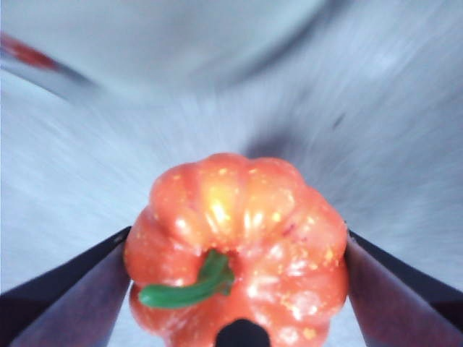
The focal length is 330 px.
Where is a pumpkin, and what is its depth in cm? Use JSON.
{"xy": [239, 253], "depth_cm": 9.8}
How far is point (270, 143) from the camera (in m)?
0.19
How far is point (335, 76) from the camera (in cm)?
18.7
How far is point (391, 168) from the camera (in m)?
0.19
